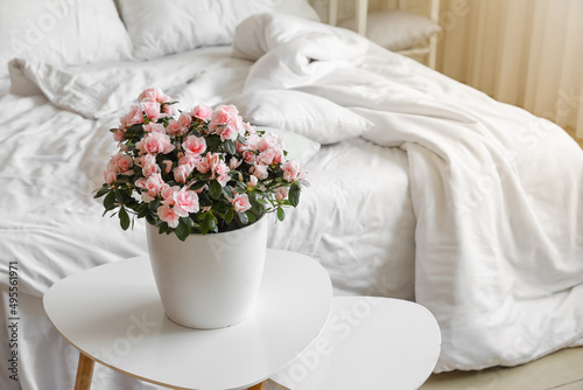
distance camera the potted plant at 201,201
Measure in feet. A rough figure will do. Number only.
Answer:
6
how far away is the white flower pot at 209,274 from the camera in this shot
Measure in feet. A rough figure will do. Number only.
Answer:
6
the depth at the pink flower at 155,144 (feet)? A rough figure will do. Number only.
Answer:
6
